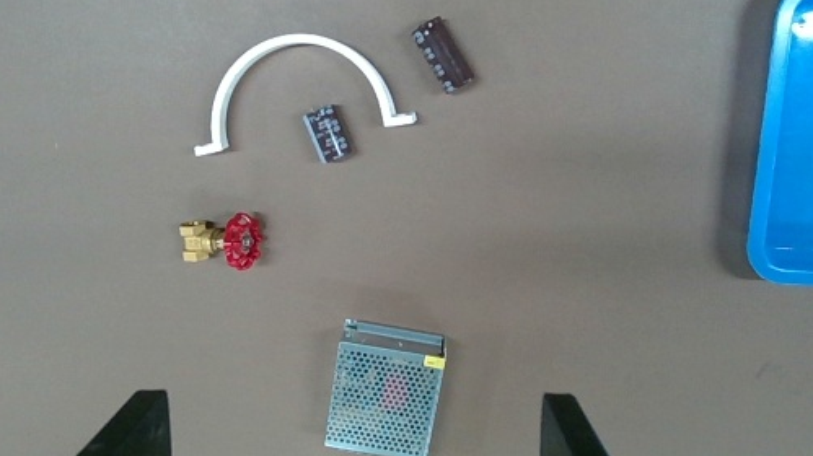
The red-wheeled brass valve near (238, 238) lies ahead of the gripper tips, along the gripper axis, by 401 mm.
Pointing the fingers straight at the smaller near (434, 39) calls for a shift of 43 mm right and 156 mm up.
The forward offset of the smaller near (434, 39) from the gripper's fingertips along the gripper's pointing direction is 388 mm.
